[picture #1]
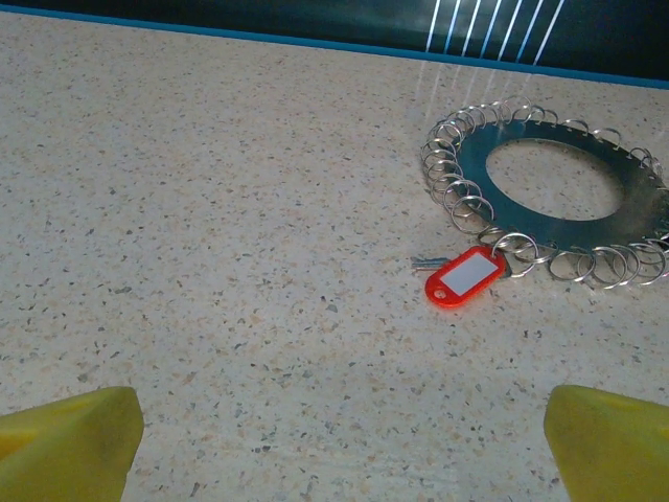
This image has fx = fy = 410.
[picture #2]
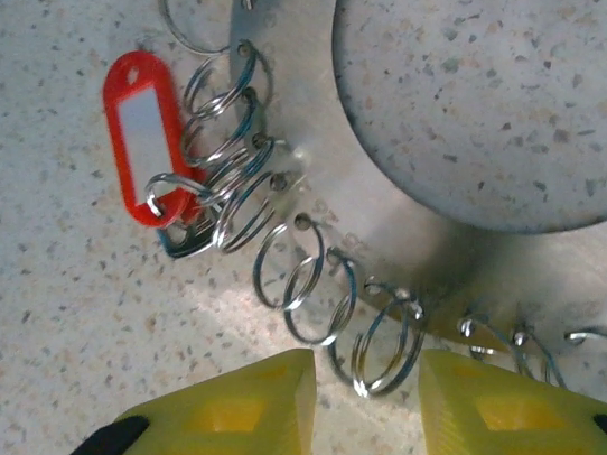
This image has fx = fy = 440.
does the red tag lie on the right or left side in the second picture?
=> left
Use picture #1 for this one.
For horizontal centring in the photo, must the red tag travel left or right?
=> left
